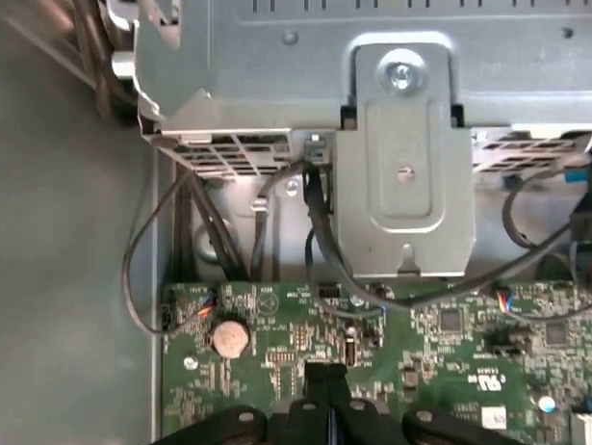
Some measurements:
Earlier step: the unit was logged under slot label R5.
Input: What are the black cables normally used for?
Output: They carry power or signals between electronic parts.
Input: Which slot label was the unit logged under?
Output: The unit was logged under slot label R5.
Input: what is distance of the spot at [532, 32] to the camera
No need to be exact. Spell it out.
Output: fourteen centimetres
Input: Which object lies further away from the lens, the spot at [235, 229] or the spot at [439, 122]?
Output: the spot at [235, 229]
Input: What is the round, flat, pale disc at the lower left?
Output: It looks like a coin cell battery.
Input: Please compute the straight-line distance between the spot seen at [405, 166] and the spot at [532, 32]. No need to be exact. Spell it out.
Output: seven centimetres
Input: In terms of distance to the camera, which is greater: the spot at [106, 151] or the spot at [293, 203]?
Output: the spot at [293, 203]
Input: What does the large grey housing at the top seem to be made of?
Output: Sheet metal
